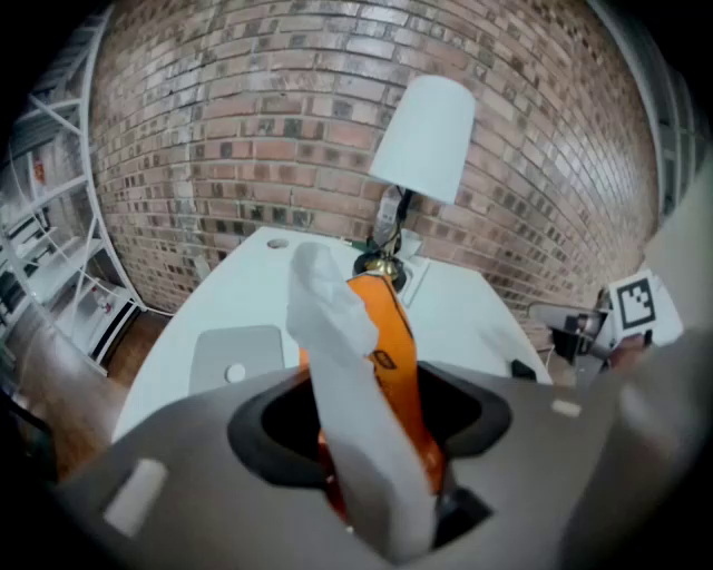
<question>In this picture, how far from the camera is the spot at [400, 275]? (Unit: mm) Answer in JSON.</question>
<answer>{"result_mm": 389}</answer>
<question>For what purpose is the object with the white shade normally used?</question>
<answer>Providing light</answer>
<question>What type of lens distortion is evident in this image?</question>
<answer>Wide-angle fisheye distortion</answer>
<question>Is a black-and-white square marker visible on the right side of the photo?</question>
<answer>Yes, it is visible</answer>
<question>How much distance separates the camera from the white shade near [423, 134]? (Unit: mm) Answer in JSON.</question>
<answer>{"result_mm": 171}</answer>
